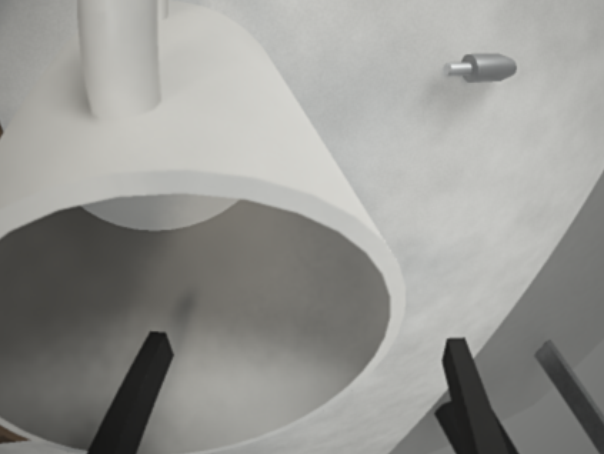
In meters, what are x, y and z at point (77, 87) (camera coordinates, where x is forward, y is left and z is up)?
(0.056, 0.036, 0.021)

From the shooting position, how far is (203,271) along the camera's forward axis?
0.456 ft

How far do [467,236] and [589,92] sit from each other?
0.359ft

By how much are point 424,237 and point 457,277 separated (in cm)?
6.0

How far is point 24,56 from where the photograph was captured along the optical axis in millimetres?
98

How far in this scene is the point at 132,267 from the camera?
0.135 metres

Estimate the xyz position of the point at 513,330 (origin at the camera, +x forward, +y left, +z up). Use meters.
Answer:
(2.176, -1.251, -0.631)

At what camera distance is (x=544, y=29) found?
0.141 metres

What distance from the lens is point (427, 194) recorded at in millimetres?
190

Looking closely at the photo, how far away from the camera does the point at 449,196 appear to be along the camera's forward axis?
0.642 ft

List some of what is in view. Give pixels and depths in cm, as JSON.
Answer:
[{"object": "mug", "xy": [159, 260], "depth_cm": 14.2}, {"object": "plug", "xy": [481, 67], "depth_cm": 13.5}]

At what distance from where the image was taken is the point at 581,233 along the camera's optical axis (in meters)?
1.655

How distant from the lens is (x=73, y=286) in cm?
11.1
